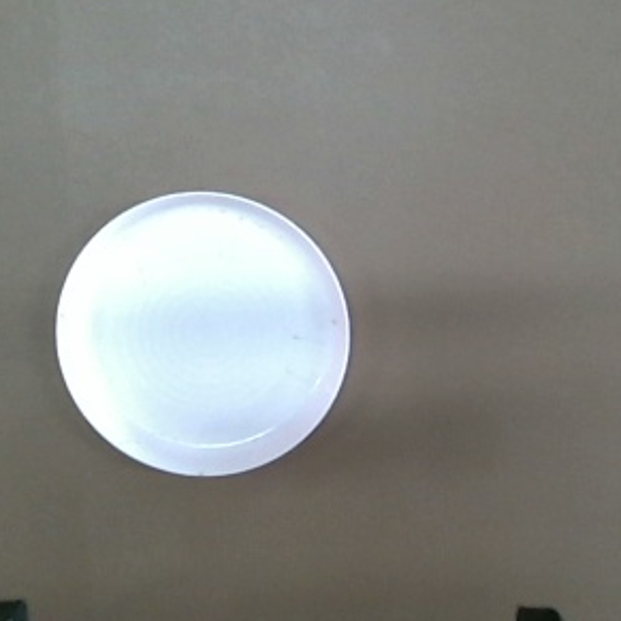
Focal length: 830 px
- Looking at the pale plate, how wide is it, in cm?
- 18.7 centimeters
